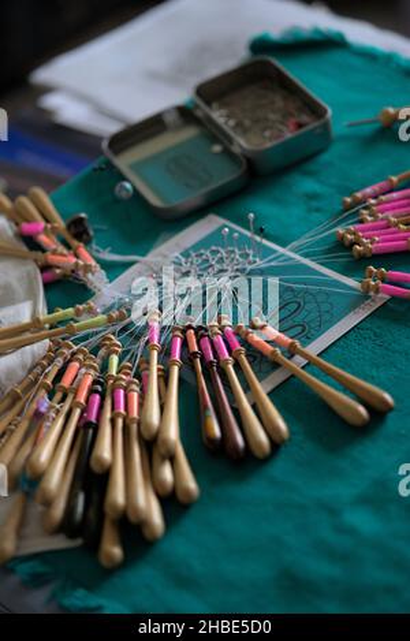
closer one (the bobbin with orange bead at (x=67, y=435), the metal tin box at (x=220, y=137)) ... bobbin with orange bead
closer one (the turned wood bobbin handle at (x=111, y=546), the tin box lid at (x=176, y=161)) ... turned wood bobbin handle
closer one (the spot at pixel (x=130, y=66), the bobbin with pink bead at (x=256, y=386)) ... bobbin with pink bead at (x=256, y=386)
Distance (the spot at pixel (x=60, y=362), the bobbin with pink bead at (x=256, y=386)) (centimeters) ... 12.7
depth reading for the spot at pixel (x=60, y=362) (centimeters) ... 72.5
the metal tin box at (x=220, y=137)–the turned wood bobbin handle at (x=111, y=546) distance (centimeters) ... 35.3
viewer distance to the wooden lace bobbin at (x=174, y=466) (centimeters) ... 65.0
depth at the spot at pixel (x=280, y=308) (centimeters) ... 73.8
